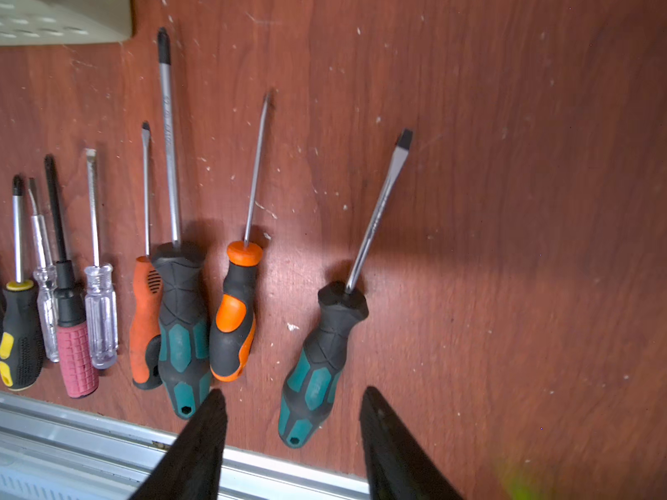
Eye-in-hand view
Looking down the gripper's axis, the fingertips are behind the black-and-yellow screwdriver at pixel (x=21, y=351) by 9.3 cm.
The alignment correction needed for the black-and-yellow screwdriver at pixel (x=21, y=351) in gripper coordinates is 21.1 cm left and 7.3 cm down.
